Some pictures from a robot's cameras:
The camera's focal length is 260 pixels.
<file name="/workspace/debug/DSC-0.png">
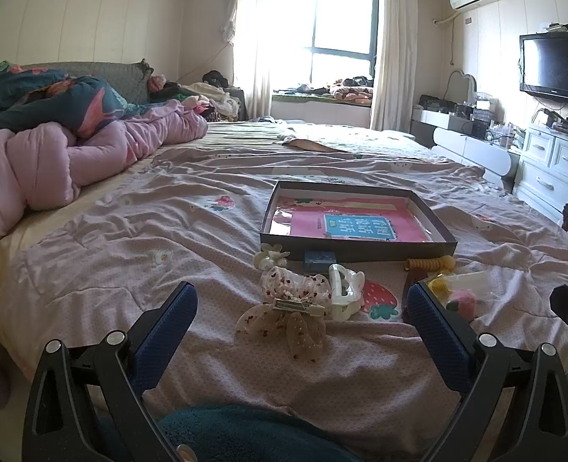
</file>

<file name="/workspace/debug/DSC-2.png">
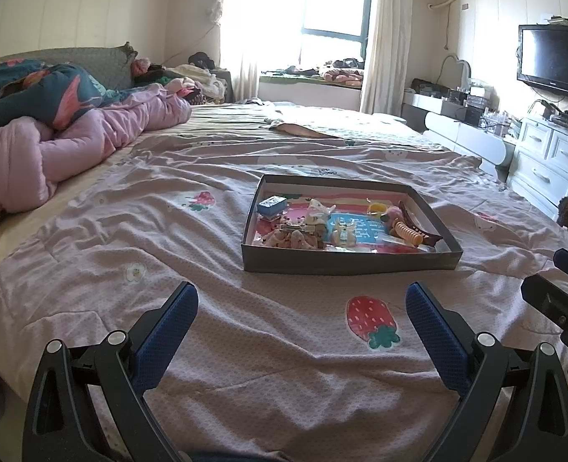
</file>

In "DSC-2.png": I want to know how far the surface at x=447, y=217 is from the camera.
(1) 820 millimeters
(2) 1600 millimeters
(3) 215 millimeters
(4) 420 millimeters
(4)
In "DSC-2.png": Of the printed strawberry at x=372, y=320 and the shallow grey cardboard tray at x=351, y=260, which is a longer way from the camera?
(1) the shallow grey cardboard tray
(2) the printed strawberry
(1)
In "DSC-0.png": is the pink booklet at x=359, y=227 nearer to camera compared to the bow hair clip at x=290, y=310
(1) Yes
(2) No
(2)
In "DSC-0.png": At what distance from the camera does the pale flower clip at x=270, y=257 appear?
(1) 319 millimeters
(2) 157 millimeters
(1)
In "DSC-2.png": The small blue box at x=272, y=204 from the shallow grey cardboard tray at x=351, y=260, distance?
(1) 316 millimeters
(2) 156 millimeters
(2)
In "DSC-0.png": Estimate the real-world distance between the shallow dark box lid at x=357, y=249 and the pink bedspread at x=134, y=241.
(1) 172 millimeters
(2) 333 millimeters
(2)
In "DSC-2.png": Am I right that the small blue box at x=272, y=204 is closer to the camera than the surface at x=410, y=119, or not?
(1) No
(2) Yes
(2)
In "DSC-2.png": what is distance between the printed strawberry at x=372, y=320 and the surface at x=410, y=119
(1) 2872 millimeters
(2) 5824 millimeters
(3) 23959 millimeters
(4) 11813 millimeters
(1)
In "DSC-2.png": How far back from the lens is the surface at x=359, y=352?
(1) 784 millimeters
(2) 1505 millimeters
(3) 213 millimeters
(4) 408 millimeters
(3)
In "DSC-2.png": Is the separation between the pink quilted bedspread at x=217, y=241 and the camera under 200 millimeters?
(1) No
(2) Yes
(1)
